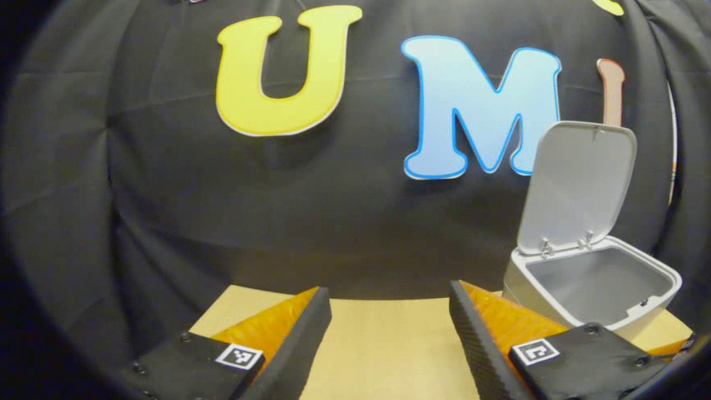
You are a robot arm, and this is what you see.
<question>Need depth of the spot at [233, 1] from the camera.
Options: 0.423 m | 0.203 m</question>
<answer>0.423 m</answer>
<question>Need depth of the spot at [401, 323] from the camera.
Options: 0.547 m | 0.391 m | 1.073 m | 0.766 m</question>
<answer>0.547 m</answer>
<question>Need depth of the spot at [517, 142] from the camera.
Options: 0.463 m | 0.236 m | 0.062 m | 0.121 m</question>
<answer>0.463 m</answer>
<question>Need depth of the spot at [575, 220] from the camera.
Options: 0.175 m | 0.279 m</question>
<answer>0.279 m</answer>
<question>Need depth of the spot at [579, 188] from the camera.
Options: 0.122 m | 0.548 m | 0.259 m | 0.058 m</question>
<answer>0.259 m</answer>
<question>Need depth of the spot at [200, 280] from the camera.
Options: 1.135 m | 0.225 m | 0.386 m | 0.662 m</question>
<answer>0.662 m</answer>
